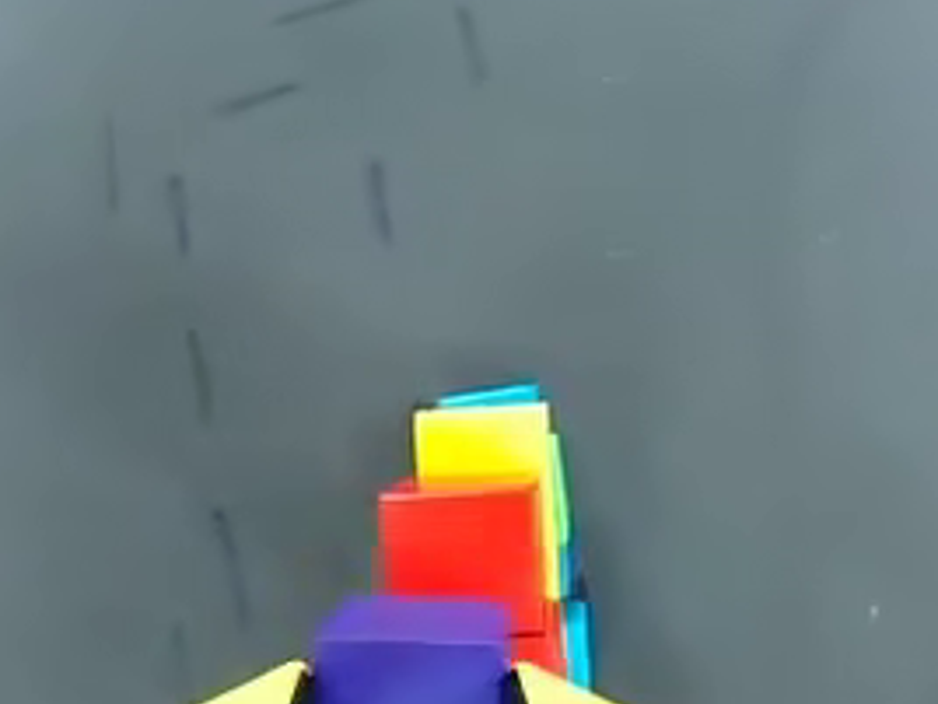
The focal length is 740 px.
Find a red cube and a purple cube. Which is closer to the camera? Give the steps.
Red cube: pixel (460, 537), depth ≈ 14.0 cm
Purple cube: pixel (407, 667), depth ≈ 10.1 cm
Compare the depths: 10.1 < 14.0
Closer: purple cube
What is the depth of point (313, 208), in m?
0.274
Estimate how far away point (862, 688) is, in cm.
22.4
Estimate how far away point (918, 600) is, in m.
0.220
